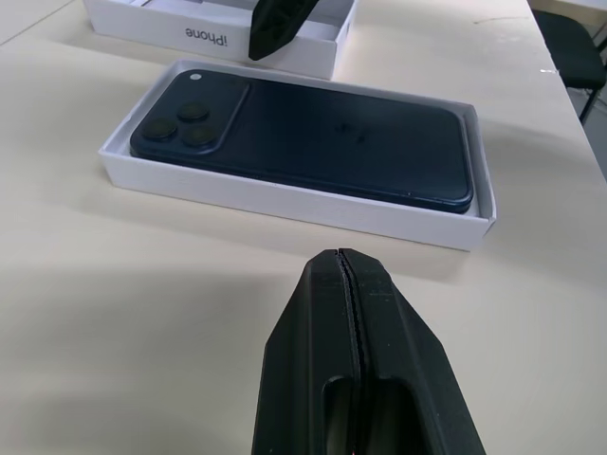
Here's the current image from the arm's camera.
How far from the spot at pixel (226, 221) is the spot at pixel (132, 178)? [metres] Roughly is fine. Number only.

0.05

Find a shallow box and give the pixel.

(285, 197)

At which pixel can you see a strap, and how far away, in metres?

strap not visible

is the spot at pixel (413, 330) closer than 0.03m to the camera
(yes/no)

no

